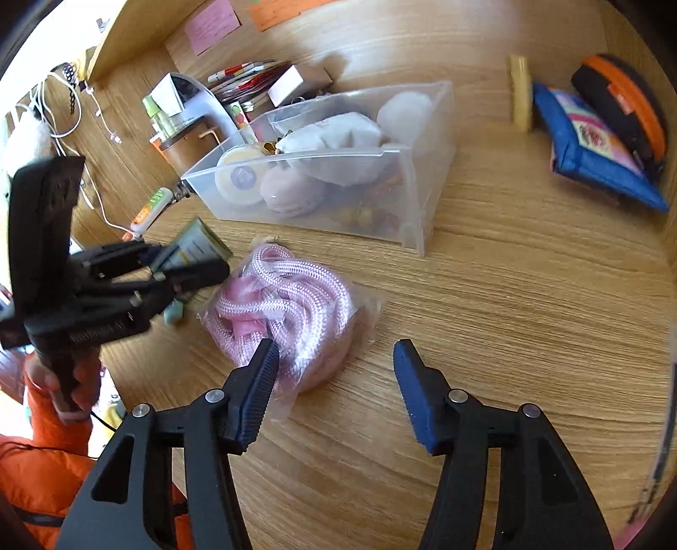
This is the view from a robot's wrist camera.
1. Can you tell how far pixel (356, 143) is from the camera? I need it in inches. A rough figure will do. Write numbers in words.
six inches
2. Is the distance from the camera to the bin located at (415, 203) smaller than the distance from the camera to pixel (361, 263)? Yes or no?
yes
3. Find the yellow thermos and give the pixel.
not in frame
